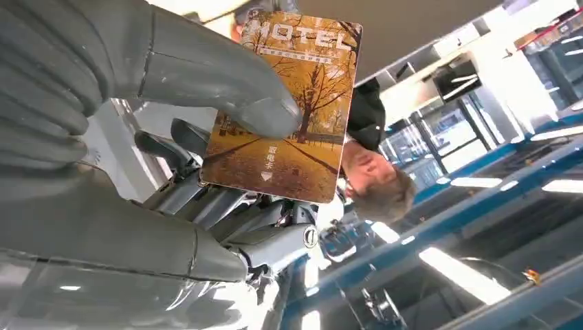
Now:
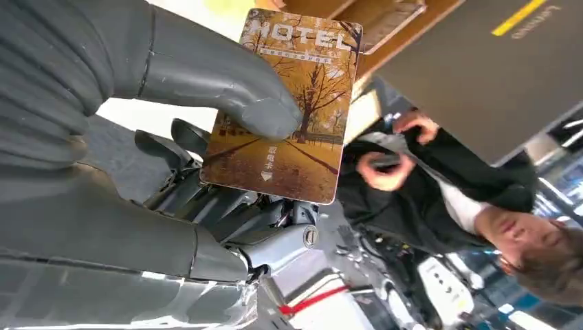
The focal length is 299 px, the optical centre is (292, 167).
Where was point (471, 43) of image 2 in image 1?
out of view
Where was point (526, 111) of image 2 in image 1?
[385, 44]
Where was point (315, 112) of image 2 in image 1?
moved
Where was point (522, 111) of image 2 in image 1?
[382, 44]
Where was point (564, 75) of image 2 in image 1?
[419, 19]
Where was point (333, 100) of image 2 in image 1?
moved
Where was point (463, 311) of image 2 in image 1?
[334, 218]
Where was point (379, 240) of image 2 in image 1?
hidden
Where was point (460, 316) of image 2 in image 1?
[331, 222]
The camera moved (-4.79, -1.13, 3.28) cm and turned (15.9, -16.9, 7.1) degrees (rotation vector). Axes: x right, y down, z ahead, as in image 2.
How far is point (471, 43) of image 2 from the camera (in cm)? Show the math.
In image 1: out of view, so can't triangulate
Depth ~ 41.5 cm
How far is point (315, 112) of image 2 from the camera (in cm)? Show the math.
In image 1: it moved, so can't triangulate
Depth ~ 12.3 cm
